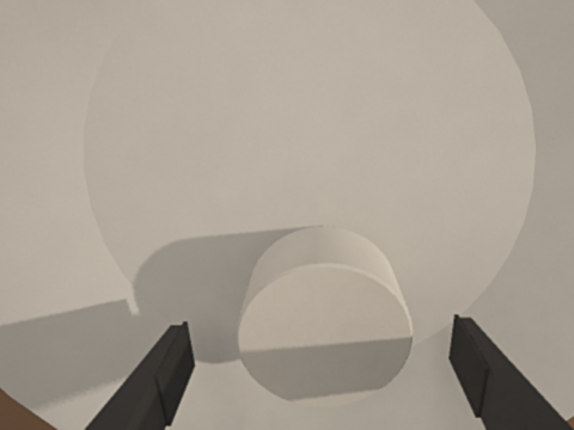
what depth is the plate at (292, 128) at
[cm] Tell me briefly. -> The depth at the plate at (292, 128) is 11.0 cm.
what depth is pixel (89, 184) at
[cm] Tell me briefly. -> The depth at pixel (89, 184) is 12.1 cm.
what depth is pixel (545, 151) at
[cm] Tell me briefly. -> The depth at pixel (545, 151) is 10.5 cm.
